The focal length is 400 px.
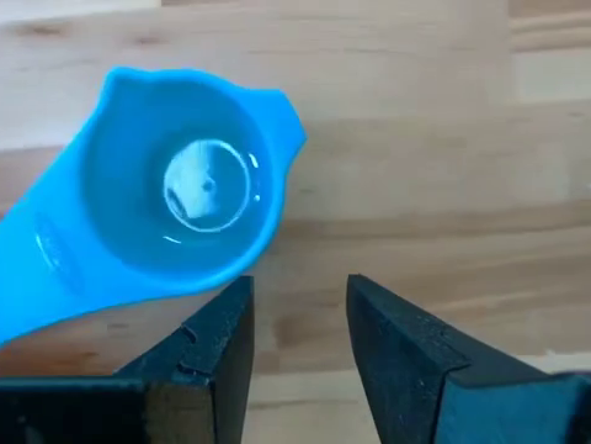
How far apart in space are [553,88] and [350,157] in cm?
7.3

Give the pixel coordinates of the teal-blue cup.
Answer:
(161, 218)

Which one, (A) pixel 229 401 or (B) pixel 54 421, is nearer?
(B) pixel 54 421

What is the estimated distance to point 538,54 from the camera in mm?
141

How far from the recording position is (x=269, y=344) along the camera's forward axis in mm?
142

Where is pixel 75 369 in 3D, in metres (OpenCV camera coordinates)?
(-0.081, 0.054, 0.140)

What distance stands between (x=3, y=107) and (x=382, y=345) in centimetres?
14.9

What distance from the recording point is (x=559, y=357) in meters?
0.146

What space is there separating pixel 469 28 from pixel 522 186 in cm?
5.7

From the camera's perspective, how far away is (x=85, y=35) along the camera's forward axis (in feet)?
0.442

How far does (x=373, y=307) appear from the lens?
0.086 metres

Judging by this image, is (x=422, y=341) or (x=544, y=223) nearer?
(x=422, y=341)

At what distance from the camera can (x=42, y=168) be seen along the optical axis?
0.137 metres

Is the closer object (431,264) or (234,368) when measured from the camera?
(234,368)

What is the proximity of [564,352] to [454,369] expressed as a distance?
4.47 inches

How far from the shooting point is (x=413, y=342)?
0.070 metres

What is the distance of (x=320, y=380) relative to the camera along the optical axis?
0.144 m

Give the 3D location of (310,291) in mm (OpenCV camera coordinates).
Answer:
(5, 25, 142)
